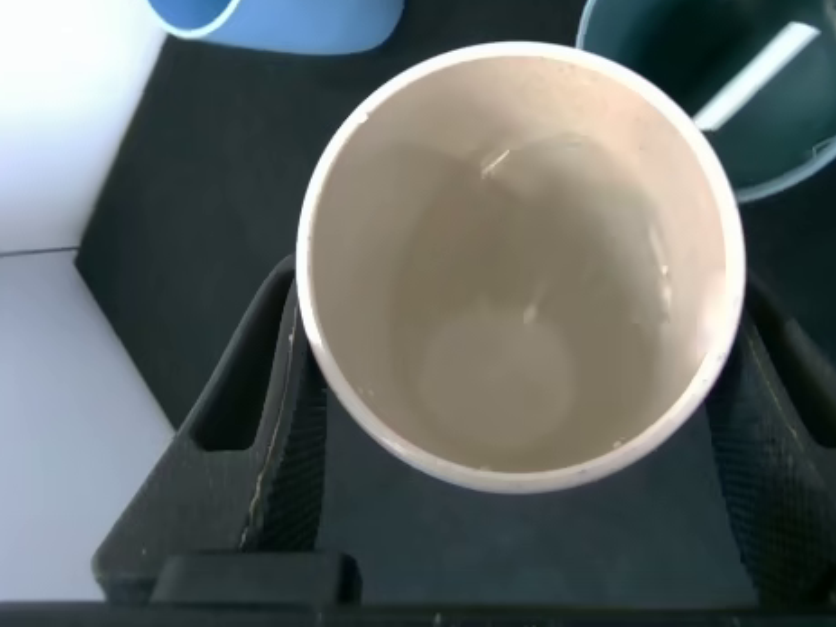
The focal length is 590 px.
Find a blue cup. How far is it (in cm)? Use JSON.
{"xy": [318, 15], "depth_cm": 24.4}
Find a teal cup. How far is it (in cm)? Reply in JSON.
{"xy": [649, 15], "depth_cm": 16.2}
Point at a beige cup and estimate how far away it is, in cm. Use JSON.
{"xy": [524, 271], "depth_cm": 14.0}
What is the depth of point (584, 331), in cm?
13.5
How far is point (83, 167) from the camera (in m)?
0.45
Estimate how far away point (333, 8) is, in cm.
24.7
